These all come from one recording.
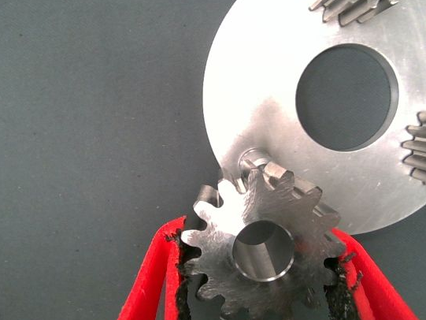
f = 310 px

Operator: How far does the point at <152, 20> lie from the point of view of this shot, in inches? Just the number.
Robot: 5.8
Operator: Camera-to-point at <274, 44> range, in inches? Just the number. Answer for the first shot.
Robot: 5.5
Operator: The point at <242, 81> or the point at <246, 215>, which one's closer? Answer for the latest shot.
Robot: point at <246, 215>
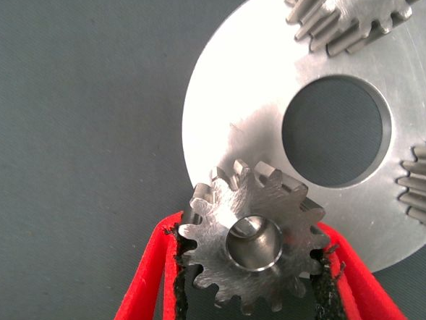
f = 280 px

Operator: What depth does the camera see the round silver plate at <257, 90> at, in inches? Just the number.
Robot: 4.9
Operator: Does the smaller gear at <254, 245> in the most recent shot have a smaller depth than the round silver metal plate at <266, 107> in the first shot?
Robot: yep
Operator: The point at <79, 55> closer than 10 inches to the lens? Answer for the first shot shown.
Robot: yep
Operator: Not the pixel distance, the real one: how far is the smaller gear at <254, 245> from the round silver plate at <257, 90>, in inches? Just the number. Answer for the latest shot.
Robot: 2.7
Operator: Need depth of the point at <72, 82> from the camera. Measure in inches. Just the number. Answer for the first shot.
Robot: 6.0
